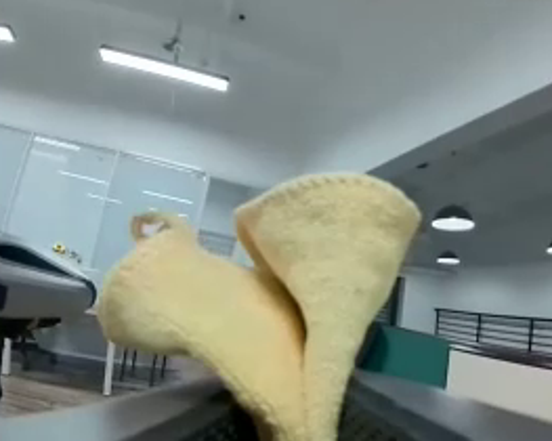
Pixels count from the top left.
Prompt: depth of point (330, 114)
Round it.
Response: 11 ft

Prompt: Ranking point (141, 13) and point (414, 74) by distance from the camera, which comes out farther?
Response: Point (141, 13)

Prompt: Compute the norm of the vector from point (38, 349) to point (414, 74). Round it.
Response: 14 ft

Prompt: how far apart point (290, 36) and point (330, 114)
Round it.
Response: 3 ft

Prompt: Quick one: depth of point (38, 349)? Round it.
Response: 9 ft

Prompt: Which is at less depth: point (471, 40) or point (546, 395)?
Response: Point (546, 395)

Prompt: How far does the camera sit from point (290, 36)? Round it.
Response: 10 ft

